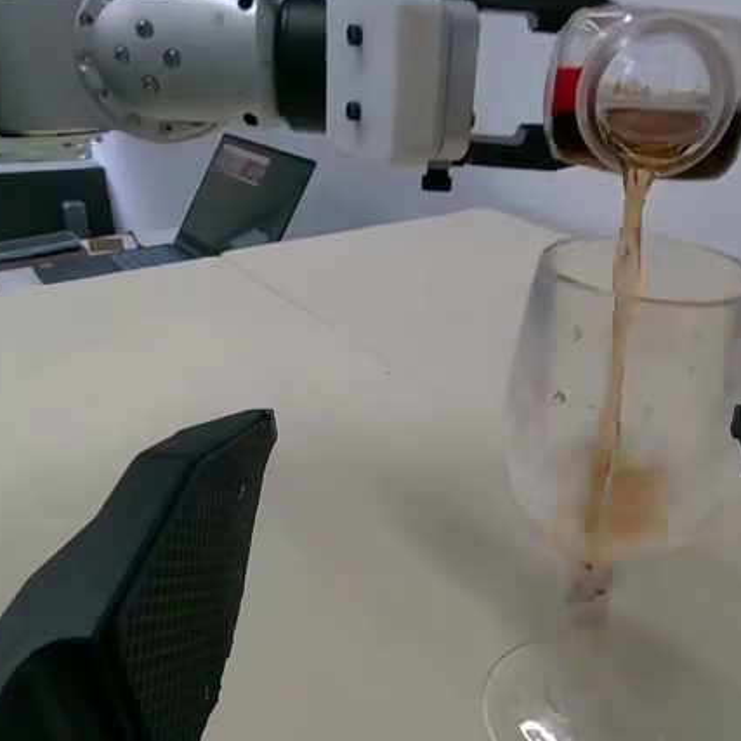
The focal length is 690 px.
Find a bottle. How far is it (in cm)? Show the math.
Position in the image: (648, 84)
Edge pixels: (640, 165), (662, 9)
Size in pixels = √((662 − 640)² + (165 − 9)²) = 158 px
Real size ≈ 3.9 cm
Distance from the camera = focal length × real size ÷ size in pixels = 690 × 3.9 ÷ 158 = 17.0 cm
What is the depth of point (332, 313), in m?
0.614
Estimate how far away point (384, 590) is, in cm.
31.1
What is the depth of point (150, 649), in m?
0.062
